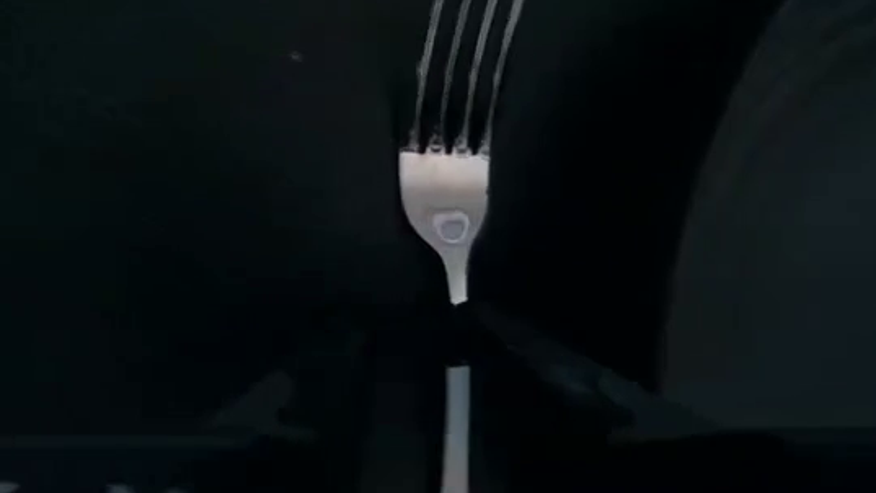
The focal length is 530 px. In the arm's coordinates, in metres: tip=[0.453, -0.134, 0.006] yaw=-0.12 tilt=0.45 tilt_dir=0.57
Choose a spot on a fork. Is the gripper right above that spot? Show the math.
Fork: at (457, 198)
Spot straight below the gripper: (421, 324)
Offset right in the image ≈ 0.007 m
Offset up in the image ≈ 0.027 m
Image right, in the arm's axes = (cos(yaw), sin(yaw)) = (cos(-0.12), sin(-0.12)) = (0.993, -0.120)
Image up, in the arm's axes = (-sin(yaw), cos(yaw)) = (0.120, 0.993)
Move = offset right × image right + offset up × image up = 0.007 × (0.993, -0.120) + 0.027 × (0.120, 0.993) = (0.010, 0.026) m
Goal = tip + move = (0.453, -0.134) + (0.010, 0.026) = (0.463, -0.108) m
Length of the move = √(0.010² + 0.026²) = 0.028 m
Lined up (within 0.02 m)? 0.028 ≥ 0.02, so no
